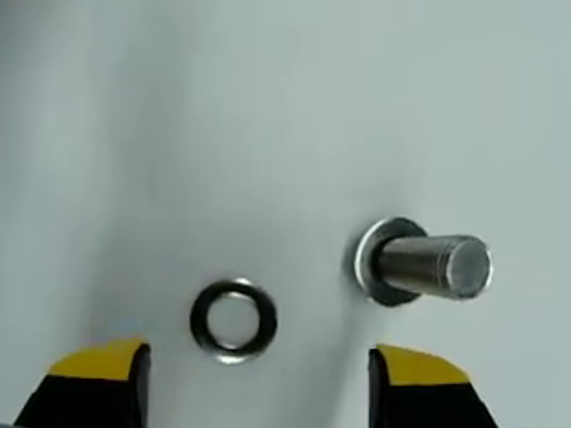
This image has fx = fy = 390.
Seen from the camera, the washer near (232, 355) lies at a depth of 150 mm.
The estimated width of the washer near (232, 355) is 35 mm.
